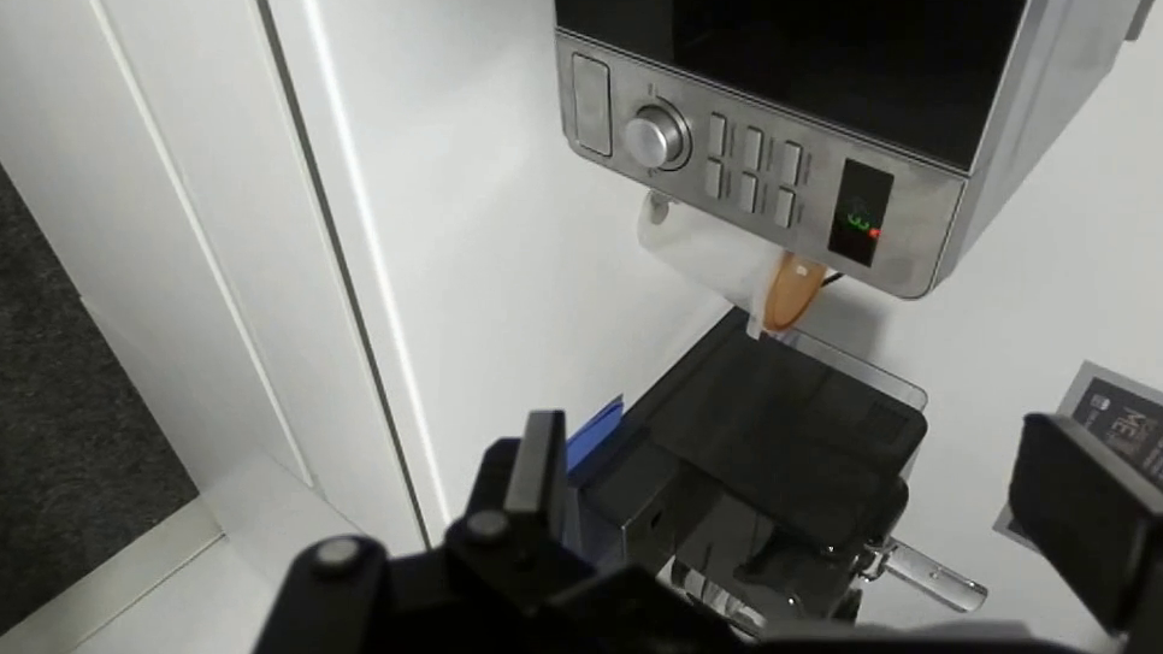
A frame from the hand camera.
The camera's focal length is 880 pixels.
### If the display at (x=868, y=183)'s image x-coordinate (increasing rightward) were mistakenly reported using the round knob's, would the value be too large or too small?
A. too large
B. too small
B

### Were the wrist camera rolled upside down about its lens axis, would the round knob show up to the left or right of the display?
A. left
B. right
B

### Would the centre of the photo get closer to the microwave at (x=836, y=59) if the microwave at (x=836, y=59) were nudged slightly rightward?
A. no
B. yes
A

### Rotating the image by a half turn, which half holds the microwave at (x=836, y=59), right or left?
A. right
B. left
B

